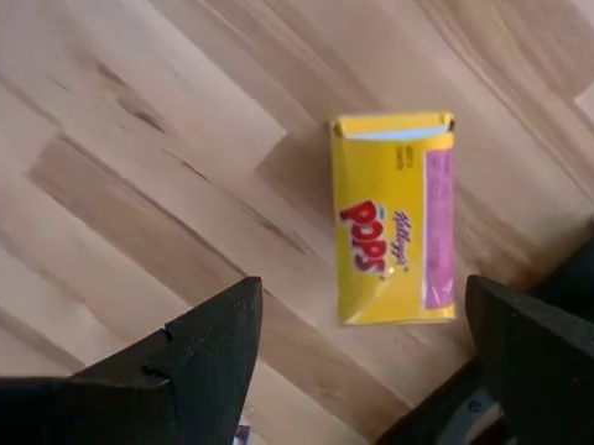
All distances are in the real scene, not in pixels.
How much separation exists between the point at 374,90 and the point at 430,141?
12.7 centimetres

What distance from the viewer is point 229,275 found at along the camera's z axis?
0.274 meters

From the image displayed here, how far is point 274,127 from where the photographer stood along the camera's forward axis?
0.805ft

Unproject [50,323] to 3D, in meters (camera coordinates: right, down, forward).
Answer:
(-0.171, 0.070, 0.292)

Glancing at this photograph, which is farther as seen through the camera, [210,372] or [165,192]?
[165,192]

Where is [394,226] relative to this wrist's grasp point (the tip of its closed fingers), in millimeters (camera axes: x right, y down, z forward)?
(12, -17, 20)

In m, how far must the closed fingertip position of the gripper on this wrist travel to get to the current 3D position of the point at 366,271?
0.026

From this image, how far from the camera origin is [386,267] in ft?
0.433

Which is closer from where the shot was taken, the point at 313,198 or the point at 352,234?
the point at 352,234

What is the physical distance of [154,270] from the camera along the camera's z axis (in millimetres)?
276

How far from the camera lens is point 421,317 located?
0.451 feet

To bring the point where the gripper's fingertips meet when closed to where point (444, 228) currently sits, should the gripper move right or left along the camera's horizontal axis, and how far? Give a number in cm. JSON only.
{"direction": "right", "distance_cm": 2.9}

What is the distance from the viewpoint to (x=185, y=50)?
0.237 meters

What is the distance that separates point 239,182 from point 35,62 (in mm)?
134

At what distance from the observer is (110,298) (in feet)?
0.932

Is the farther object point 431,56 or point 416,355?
point 416,355

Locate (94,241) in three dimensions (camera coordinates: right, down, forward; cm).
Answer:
(-13.1, 1.3, 27.3)

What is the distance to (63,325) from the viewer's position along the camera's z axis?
292 millimetres

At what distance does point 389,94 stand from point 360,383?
20.4cm

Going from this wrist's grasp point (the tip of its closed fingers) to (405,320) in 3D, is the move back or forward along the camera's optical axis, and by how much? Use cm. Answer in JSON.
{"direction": "forward", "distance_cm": 3.1}

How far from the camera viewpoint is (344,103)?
239mm

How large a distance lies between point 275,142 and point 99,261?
142 mm

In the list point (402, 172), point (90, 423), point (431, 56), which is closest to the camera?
point (90, 423)

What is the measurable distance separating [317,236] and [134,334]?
14.8 centimetres

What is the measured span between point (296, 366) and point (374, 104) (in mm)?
189

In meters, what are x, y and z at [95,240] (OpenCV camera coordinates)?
(-0.131, 0.012, 0.273)

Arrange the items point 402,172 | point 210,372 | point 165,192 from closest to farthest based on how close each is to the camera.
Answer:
point 210,372 < point 402,172 < point 165,192
